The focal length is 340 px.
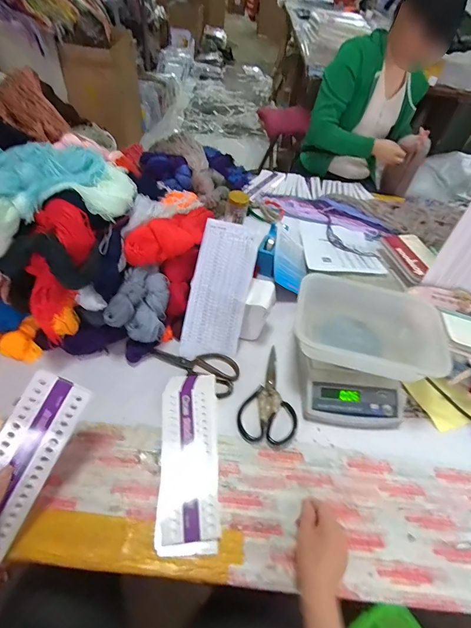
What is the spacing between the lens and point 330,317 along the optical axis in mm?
706

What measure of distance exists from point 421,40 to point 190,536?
5.292 ft

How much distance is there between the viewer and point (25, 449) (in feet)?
1.615

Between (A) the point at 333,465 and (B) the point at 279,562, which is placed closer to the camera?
(B) the point at 279,562

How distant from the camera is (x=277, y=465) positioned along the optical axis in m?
0.590

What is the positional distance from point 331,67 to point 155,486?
1.427m

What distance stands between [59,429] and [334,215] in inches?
40.49

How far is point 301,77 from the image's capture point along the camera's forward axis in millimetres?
2428

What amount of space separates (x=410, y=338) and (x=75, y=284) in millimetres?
675

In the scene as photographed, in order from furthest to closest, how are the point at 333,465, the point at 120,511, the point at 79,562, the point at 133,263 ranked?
the point at 133,263 > the point at 333,465 > the point at 120,511 > the point at 79,562

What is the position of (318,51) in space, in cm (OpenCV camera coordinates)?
(45.5, -143.4, 185.7)

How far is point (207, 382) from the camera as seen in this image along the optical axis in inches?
26.42

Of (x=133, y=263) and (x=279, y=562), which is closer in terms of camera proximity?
(x=279, y=562)

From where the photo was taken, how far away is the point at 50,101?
1.048 m

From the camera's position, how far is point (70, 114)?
1129 millimetres

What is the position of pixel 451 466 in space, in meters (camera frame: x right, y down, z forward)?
(0.397, 0.279, 0.623)

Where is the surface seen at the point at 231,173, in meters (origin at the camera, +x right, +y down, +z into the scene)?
(-0.014, -0.522, 1.262)

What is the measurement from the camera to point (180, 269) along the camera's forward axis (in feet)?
2.380

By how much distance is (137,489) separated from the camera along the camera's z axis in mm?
546

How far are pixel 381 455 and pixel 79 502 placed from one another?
52.0cm

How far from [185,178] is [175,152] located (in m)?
0.092

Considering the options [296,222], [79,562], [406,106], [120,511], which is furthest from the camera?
[406,106]

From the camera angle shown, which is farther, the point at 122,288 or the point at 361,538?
the point at 122,288
